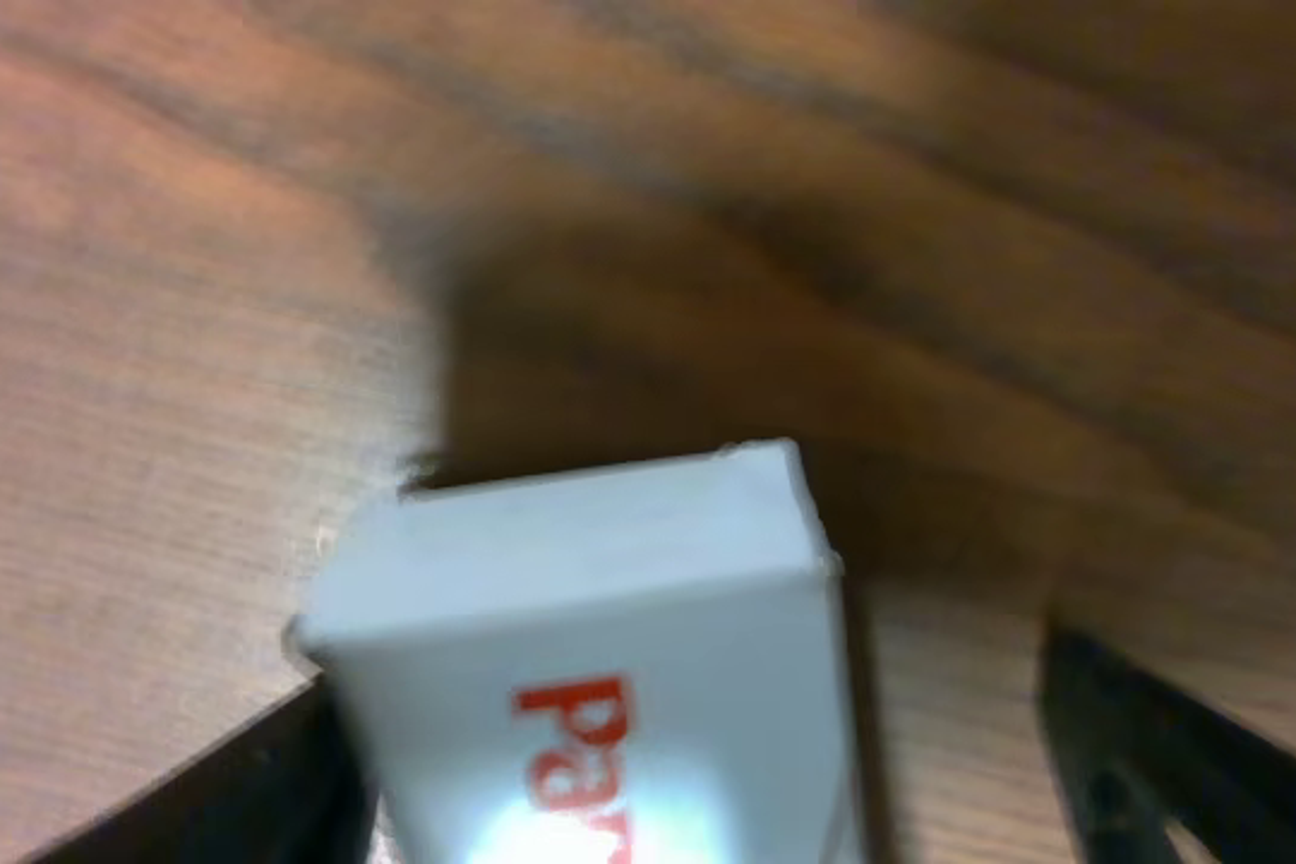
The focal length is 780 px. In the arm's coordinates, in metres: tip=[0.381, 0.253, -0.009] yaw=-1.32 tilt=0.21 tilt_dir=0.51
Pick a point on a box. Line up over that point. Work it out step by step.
Box: pixel (584, 649)
Where the gripper would land: (694, 714)
Offset right in the picture ≈ -0.008 m
Offset up in the picture ≈ 0.021 m
Picture right, in the arm's axes = (cos(yaw), sin(yaw)) = (cos(-1.32), sin(-1.32)) = (0.248, -0.969)
Picture up, in the arm's axes = (-sin(yaw), cos(yaw)) = (0.969, 0.248)
Move = offset right × picture right + offset up × picture up = -0.008 × (0.248, -0.969) + 0.021 × (0.969, 0.248) = (0.018, 0.013) m
Target = tip + move = (0.381, 0.253) + (0.018, 0.013) = (0.399, 0.266) m
Distance to move = √(0.018² + 0.013²) = 0.022 m
Lined up before the move (within 0.02 m)? 0.022 ≥ 0.02, so no
